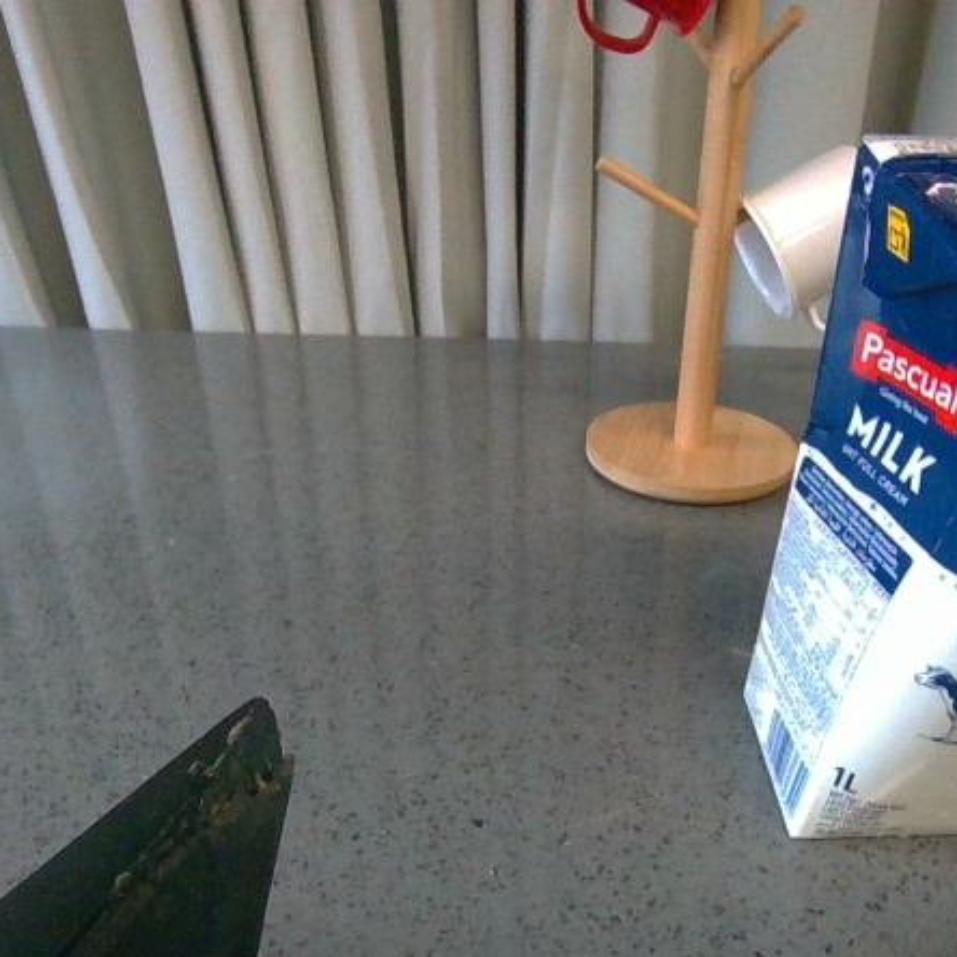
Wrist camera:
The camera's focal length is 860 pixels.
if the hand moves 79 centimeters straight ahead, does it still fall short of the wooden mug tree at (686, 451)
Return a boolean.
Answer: False
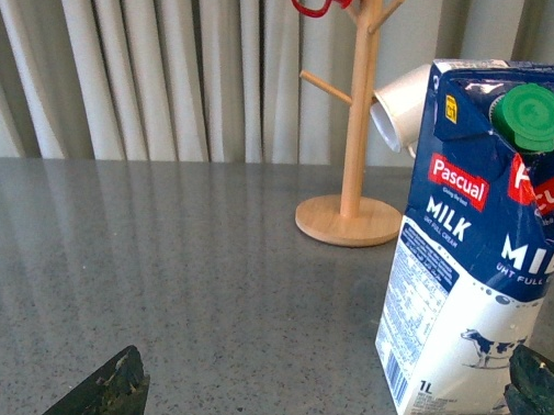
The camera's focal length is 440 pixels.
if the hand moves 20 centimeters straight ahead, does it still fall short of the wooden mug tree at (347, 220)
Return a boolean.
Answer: True
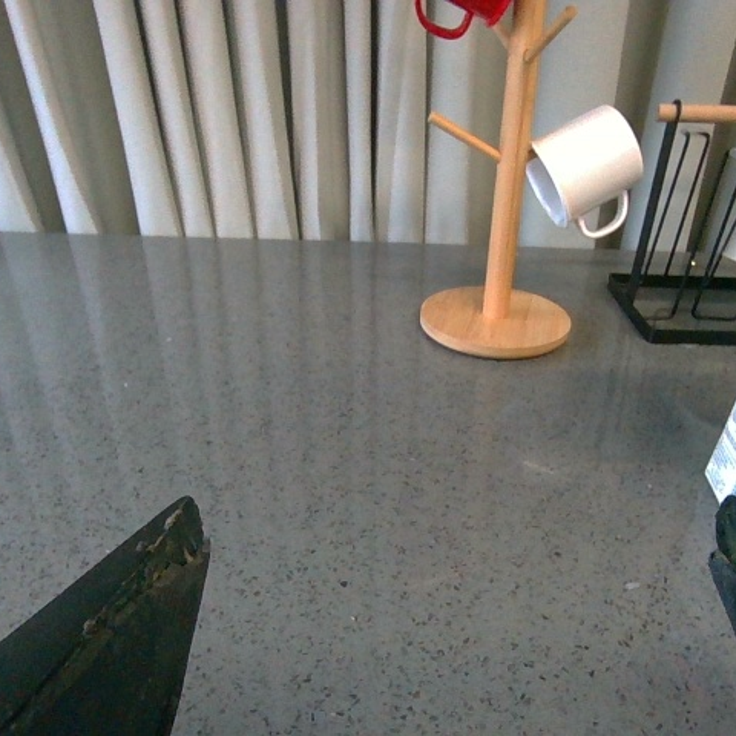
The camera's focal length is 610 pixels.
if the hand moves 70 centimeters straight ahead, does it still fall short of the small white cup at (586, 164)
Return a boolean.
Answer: False
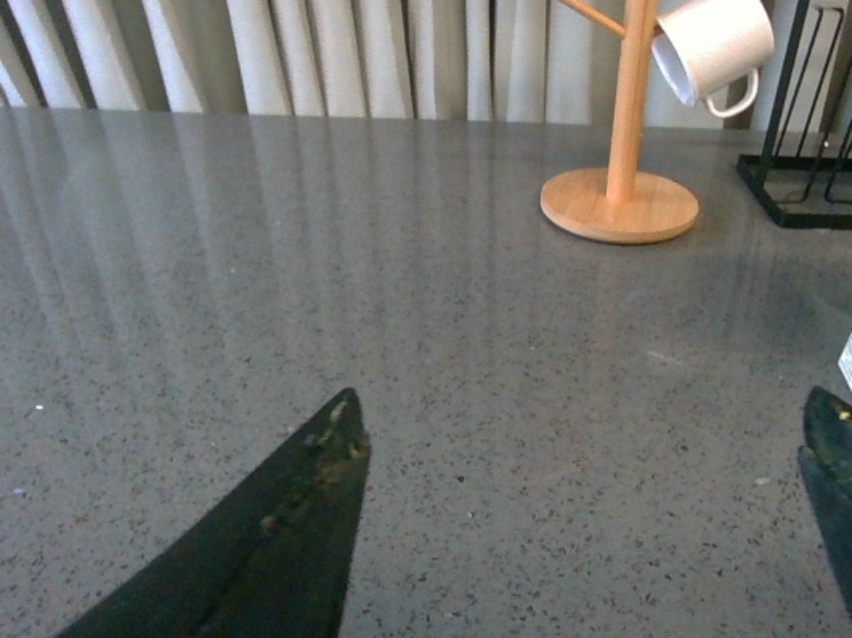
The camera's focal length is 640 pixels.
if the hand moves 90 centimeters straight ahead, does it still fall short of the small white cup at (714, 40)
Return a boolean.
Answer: False
